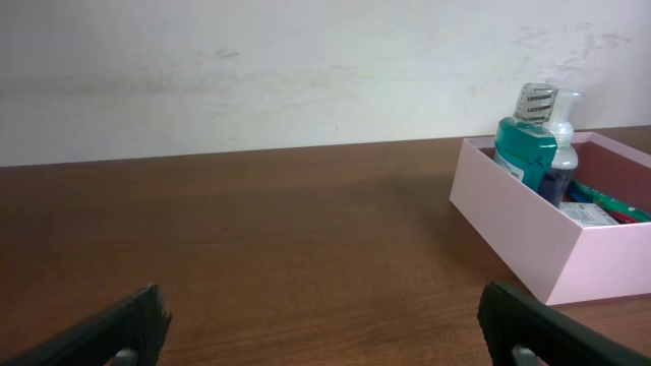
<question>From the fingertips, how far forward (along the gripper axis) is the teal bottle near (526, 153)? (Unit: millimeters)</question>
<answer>241 millimeters</answer>
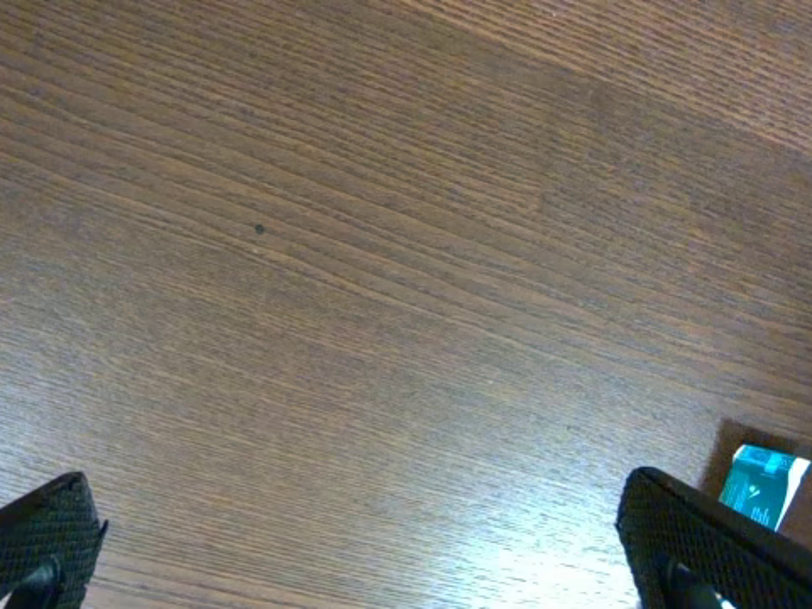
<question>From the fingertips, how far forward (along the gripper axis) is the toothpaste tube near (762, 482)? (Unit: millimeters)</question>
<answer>104 millimeters</answer>
